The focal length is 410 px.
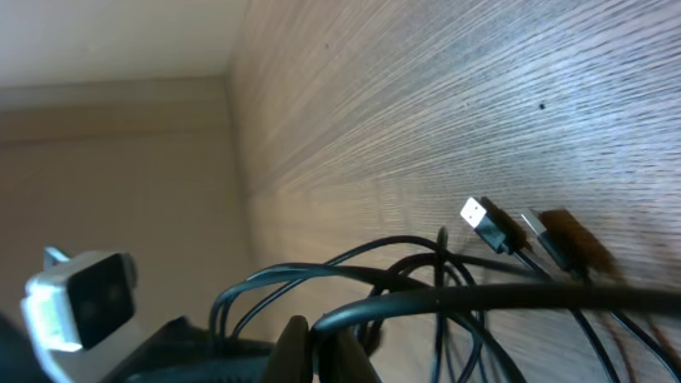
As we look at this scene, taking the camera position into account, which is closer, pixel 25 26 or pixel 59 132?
pixel 25 26

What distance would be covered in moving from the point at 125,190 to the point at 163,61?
273mm

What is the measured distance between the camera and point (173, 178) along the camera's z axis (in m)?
0.84

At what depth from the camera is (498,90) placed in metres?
0.19

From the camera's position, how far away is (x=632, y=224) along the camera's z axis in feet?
0.49

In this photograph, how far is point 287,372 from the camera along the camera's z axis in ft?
0.21

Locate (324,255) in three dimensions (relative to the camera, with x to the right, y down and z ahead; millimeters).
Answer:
(-18, 72, 458)

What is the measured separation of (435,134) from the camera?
24.1 cm

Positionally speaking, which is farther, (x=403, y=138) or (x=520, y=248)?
(x=403, y=138)

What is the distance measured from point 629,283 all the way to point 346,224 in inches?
10.07

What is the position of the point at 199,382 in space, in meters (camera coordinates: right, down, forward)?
(-0.071, 0.096, 0.201)

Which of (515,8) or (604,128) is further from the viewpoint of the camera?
(515,8)

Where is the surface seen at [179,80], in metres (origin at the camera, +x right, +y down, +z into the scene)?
(-0.344, -0.237, 0.846)

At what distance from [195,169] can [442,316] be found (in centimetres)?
71.1

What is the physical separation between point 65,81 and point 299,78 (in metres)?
0.59

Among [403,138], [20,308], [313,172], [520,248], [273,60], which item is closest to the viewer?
[520,248]

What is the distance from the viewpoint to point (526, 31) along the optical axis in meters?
0.17

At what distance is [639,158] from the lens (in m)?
0.14

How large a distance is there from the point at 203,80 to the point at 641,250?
0.86 meters

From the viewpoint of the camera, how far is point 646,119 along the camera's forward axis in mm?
138

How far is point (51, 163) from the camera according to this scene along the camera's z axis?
766 mm

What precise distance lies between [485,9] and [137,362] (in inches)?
9.75

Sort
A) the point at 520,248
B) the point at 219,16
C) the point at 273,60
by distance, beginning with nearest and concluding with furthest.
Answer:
the point at 520,248 < the point at 273,60 < the point at 219,16
